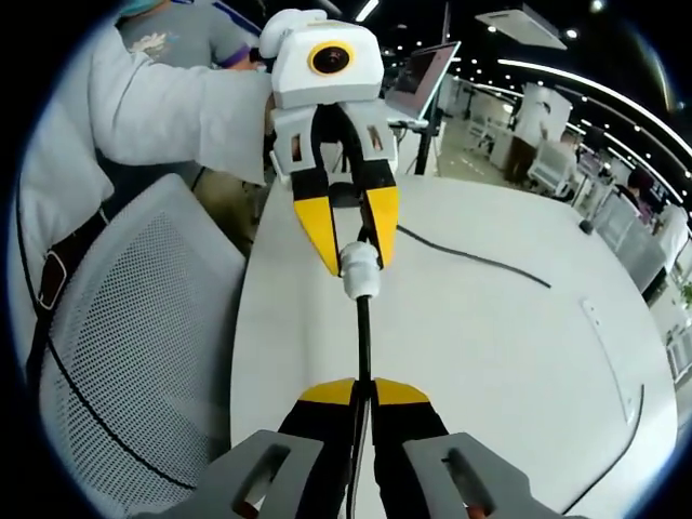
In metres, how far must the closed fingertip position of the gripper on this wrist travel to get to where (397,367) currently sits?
0.106

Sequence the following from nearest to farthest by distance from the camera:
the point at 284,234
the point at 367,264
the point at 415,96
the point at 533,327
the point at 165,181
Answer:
1. the point at 367,264
2. the point at 165,181
3. the point at 533,327
4. the point at 284,234
5. the point at 415,96

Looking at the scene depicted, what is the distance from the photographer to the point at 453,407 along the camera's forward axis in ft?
0.606

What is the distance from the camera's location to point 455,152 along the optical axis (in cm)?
324.5

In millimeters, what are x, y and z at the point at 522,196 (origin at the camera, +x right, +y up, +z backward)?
(556, 244, -585)

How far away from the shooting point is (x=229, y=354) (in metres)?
0.237

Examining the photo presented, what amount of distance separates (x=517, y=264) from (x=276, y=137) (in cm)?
41.4

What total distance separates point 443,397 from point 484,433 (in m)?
0.065

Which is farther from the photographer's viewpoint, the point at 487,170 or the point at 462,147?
the point at 462,147

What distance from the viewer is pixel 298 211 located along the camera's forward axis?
0.129 metres

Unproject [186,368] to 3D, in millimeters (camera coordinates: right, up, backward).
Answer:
(-170, -100, -171)

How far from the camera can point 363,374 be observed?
0.361ft

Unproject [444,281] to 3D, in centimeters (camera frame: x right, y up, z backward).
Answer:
(12.5, -1.7, -30.3)

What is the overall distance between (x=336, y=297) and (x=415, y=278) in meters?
0.110

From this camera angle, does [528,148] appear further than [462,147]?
No

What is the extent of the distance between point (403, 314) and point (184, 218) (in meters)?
0.288

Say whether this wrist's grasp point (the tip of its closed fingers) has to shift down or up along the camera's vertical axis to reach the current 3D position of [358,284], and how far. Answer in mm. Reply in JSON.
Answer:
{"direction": "up", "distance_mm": 54}

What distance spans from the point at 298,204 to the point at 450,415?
22.7 centimetres

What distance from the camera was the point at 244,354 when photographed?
0.695 ft

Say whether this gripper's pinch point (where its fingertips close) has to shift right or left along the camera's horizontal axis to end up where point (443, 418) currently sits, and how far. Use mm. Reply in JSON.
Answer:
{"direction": "right", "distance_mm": 82}

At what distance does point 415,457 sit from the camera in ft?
0.151

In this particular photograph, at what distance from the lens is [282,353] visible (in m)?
0.219

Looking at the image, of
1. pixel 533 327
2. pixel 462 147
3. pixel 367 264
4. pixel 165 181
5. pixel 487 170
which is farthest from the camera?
pixel 462 147

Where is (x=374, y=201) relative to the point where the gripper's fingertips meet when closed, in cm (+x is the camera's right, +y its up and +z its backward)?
(0.8, 10.3, -1.0)

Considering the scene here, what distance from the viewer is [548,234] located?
44.2 centimetres

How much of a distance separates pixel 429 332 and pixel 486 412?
0.380ft

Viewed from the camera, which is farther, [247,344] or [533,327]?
[533,327]
